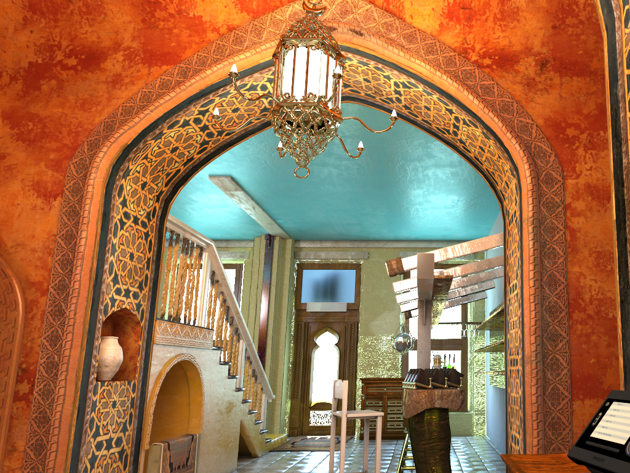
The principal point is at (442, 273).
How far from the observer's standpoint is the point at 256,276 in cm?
1182

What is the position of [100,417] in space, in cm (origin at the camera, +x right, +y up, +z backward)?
(-288, -122, -446)

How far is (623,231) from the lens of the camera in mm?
2216

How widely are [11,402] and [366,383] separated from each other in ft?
24.6

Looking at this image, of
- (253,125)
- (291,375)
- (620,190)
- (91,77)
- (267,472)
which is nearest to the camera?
(620,190)

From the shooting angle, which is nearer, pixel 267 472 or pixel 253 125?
pixel 253 125

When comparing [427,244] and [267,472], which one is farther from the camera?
[427,244]

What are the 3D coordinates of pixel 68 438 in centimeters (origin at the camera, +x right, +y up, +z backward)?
(-287, -127, -406)

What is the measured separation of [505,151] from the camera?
474 cm

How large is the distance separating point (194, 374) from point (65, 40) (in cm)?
374

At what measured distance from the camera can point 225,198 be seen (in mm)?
9242

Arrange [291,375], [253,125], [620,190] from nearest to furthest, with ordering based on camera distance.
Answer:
1. [620,190]
2. [253,125]
3. [291,375]

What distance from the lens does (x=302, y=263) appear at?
12.3 metres

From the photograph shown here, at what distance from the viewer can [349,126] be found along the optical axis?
21.5ft

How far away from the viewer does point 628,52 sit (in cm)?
220

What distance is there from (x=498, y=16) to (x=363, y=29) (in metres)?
1.21

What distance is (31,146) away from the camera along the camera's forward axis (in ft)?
14.6

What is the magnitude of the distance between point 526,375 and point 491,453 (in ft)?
17.8

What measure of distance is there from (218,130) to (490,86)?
9.10 ft

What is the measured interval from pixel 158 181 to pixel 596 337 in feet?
14.6

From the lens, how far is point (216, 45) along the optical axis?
4631 mm

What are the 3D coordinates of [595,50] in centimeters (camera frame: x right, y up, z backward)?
(137, 203, -477)

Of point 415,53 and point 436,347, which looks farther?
point 436,347
